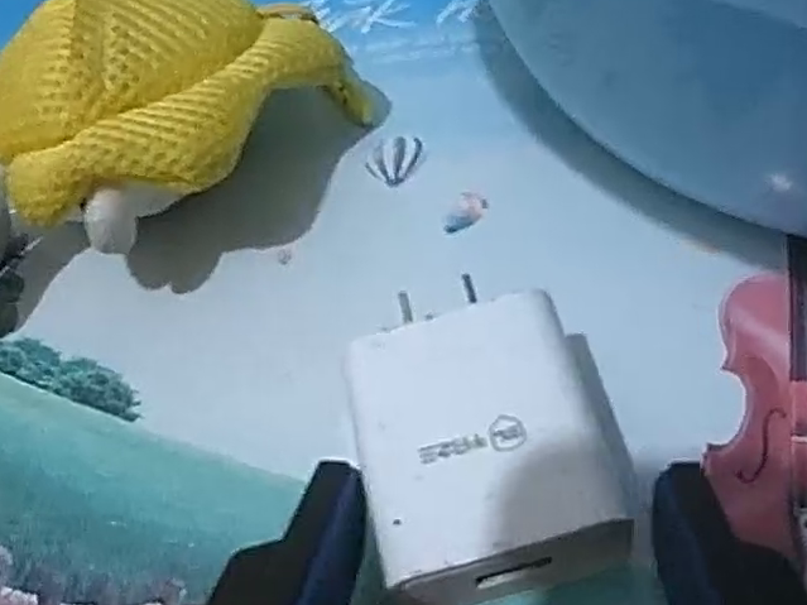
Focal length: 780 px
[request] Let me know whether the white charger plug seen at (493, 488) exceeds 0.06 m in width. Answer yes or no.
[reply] no
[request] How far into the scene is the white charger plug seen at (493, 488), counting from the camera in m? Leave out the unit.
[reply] 0.112
